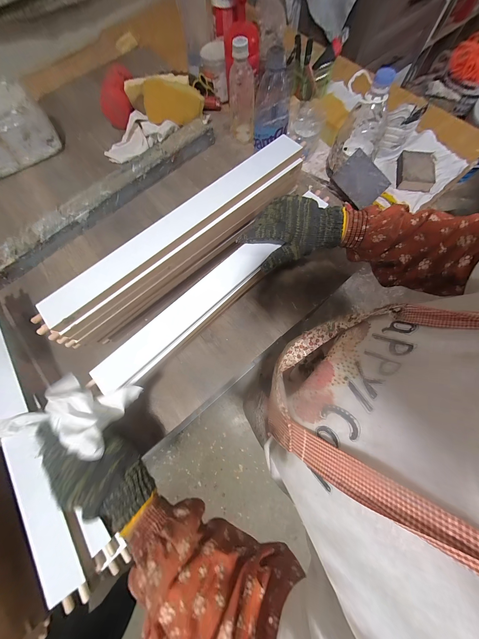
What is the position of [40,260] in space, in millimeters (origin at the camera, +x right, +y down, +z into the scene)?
(-433, -128, 447)

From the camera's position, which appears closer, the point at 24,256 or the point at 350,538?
the point at 350,538

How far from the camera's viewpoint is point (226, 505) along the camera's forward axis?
1006 millimetres

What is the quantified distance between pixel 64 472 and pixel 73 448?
0.083ft

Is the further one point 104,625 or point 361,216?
point 104,625

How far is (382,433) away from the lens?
0.501 feet

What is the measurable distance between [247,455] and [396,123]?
135.7cm

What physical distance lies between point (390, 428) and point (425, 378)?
0.150 ft

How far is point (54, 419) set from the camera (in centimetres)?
24.7

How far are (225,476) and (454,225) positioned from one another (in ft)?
4.165

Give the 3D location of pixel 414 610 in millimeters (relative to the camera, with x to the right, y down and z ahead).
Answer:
(87, 145, 102)

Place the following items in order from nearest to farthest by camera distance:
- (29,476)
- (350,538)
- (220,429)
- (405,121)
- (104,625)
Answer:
(350,538), (29,476), (405,121), (104,625), (220,429)

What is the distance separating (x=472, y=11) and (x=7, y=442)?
2.898 meters

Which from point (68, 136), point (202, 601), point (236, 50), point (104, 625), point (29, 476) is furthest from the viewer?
point (104, 625)

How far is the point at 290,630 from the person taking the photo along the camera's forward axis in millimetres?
149

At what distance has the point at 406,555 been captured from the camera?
113 mm

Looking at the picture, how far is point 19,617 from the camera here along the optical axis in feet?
0.755

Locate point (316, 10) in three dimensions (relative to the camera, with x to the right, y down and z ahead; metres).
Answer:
(0.300, -1.201, 0.799)

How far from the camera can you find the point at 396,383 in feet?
0.546

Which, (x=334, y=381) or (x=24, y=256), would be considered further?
(x=24, y=256)

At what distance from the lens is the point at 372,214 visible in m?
0.299

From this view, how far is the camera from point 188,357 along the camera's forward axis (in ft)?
1.264

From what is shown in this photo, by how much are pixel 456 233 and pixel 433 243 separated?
22 millimetres
